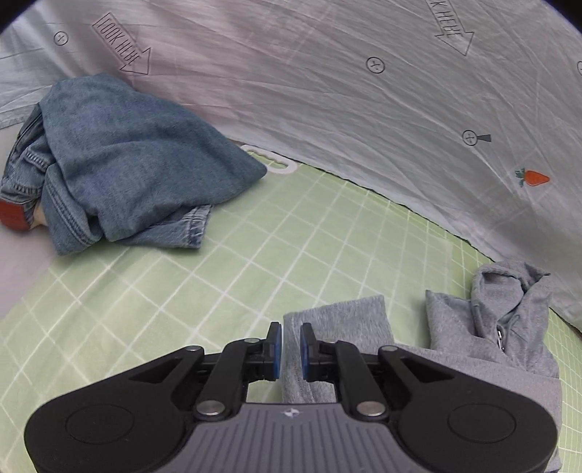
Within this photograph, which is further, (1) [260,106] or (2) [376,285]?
(1) [260,106]

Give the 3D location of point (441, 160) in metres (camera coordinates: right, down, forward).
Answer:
(0.251, -0.176, 0.381)

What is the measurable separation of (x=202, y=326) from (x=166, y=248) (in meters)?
0.09

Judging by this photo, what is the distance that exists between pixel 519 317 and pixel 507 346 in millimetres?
64

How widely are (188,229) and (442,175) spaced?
0.41 meters

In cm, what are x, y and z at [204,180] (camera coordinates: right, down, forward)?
(-9.8, -9.6, 28.6)

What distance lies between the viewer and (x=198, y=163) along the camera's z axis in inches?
11.55

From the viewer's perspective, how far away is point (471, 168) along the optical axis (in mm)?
364

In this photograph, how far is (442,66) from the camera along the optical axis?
27.9 cm

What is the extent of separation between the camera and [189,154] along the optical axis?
0.966 ft

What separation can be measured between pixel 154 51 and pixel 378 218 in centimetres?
44.0

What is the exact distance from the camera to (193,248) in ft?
0.87

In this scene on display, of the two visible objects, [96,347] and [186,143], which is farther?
[186,143]

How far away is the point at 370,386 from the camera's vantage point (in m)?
0.07

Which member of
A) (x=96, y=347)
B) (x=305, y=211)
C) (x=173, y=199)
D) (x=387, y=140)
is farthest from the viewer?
(x=387, y=140)

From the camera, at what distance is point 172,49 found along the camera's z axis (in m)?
0.29

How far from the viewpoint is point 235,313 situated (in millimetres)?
235
